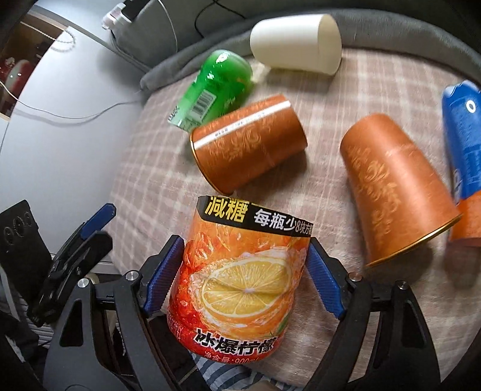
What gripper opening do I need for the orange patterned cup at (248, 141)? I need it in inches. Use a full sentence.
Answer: In reality, the orange patterned cup at (248, 141) is 2.2 in wide.
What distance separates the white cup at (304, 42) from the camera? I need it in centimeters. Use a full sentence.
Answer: The white cup at (304, 42) has a depth from the camera of 12.7 cm.
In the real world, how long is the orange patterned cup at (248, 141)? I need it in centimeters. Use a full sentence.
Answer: The object referred to as the orange patterned cup at (248, 141) is roughly 8.3 cm long.
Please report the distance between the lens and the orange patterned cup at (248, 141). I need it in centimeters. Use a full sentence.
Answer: Along the camera's viewing axis, the orange patterned cup at (248, 141) is 13.2 cm out.
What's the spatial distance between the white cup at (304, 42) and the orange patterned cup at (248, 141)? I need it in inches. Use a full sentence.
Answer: The direct distance between the white cup at (304, 42) and the orange patterned cup at (248, 141) works out to 4.7 in.
